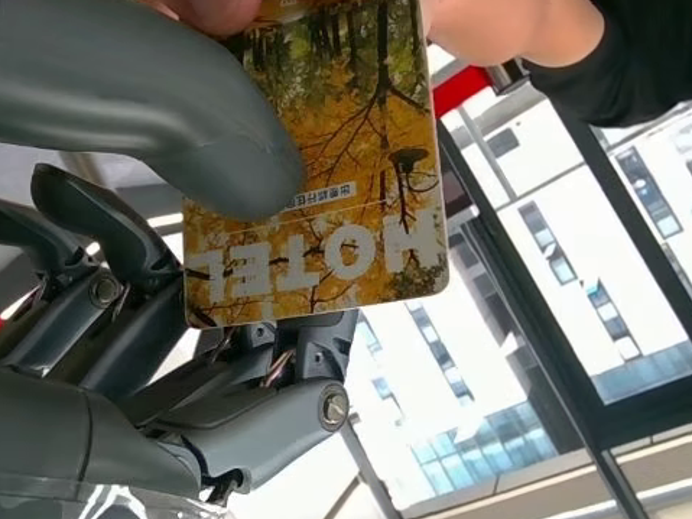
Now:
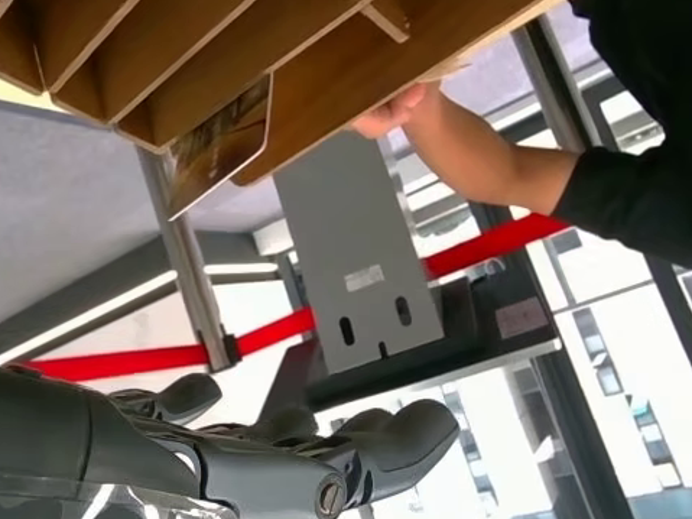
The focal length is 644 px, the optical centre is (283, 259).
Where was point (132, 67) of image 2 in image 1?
out of view
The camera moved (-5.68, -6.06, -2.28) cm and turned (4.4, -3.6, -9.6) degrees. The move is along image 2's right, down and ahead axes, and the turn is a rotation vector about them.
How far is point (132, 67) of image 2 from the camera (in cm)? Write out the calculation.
Match in image 1: out of view, so can't triangulate
Depth ≈ 23.0 cm
